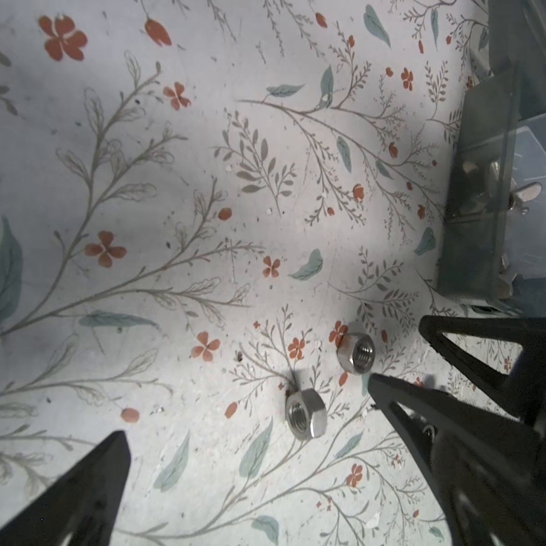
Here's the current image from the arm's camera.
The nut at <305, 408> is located eight centimetres from the end effector's fingertips.
